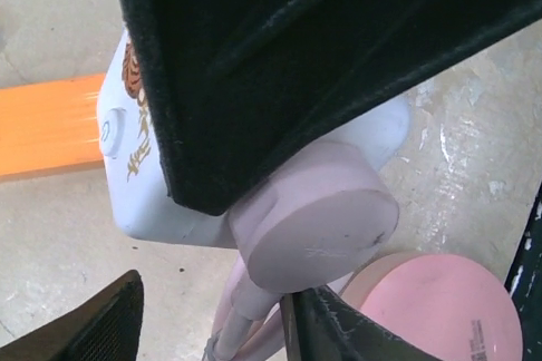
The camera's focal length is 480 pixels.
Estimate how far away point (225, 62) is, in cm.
7.3
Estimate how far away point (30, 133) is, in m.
0.272
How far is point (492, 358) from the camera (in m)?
0.251
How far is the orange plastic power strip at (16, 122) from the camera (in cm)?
27.7
